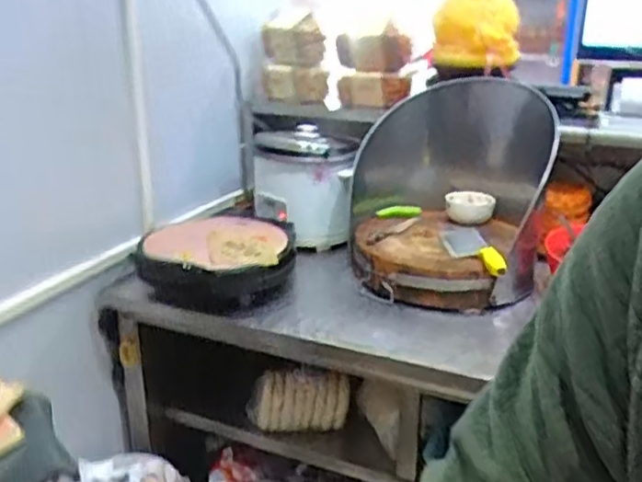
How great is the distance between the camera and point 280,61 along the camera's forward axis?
1735 mm

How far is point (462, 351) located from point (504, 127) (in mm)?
562

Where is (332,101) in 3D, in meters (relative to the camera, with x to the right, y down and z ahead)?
(0.030, -0.363, 1.767)

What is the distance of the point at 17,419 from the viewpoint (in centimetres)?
98.6

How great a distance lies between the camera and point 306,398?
139.9cm

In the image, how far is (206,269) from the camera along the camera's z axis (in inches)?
47.08

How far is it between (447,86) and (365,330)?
0.643 meters

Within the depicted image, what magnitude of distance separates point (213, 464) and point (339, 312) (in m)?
0.541

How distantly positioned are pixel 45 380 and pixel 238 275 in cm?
52.4

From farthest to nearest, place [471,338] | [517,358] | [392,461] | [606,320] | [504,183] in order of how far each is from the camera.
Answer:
[504,183] > [392,461] > [471,338] > [517,358] > [606,320]

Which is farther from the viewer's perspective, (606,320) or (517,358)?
(517,358)

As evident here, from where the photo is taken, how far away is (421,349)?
1151 mm

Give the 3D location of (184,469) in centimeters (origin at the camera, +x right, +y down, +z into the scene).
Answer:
(-30.9, 51.7, 153.2)

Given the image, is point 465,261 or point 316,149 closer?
point 465,261

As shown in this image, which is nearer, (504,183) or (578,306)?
(578,306)

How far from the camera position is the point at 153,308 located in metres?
1.299

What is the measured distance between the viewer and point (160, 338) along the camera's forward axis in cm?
137.7

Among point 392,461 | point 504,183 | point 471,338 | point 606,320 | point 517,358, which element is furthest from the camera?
point 504,183

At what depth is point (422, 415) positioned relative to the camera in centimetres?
123.6

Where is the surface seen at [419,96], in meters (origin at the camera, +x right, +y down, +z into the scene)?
(0.235, -0.345, 1.613)

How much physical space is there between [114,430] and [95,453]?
6.6 centimetres

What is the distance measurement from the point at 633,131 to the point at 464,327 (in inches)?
23.90

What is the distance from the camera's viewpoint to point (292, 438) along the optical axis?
4.531ft
